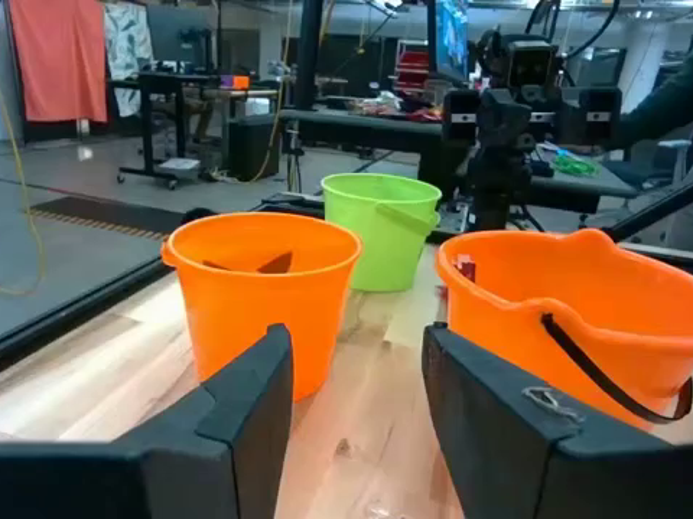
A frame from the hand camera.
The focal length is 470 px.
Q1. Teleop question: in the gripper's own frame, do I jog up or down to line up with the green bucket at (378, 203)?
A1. Down.

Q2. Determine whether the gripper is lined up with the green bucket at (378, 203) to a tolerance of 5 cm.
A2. No.

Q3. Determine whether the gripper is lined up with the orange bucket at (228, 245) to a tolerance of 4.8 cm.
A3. No.

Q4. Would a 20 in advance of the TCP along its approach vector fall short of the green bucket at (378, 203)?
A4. No.

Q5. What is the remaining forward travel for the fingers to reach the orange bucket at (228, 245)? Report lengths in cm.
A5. 30.0 cm.

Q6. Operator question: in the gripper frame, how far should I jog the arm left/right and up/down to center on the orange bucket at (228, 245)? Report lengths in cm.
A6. Left 9.0 cm; down 7.2 cm.

